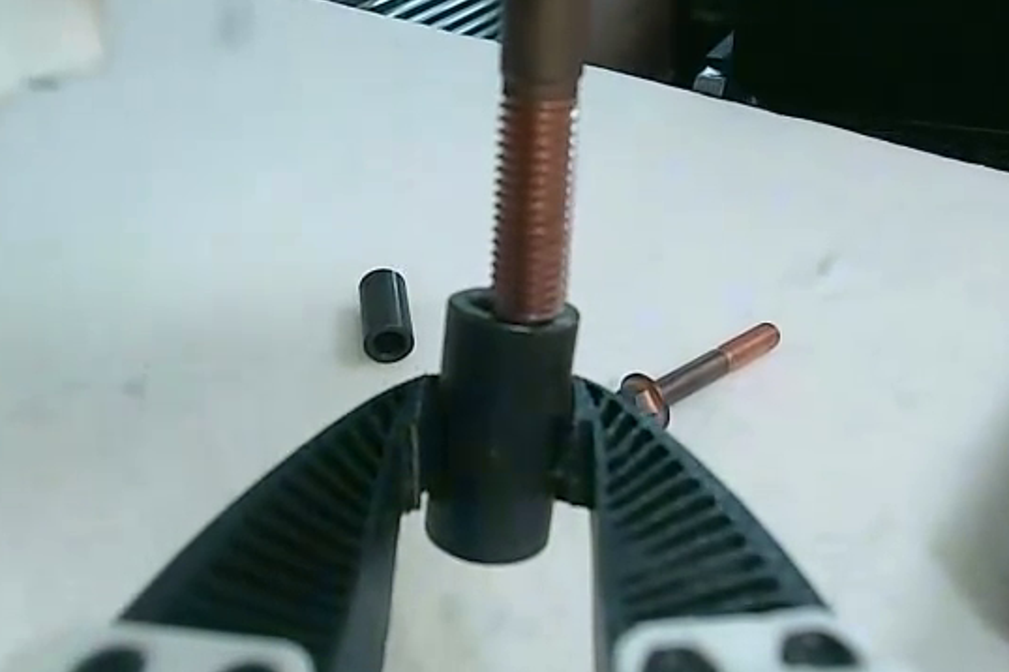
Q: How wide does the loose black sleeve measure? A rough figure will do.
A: 0.02 m
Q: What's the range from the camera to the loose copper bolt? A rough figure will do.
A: 0.29 m
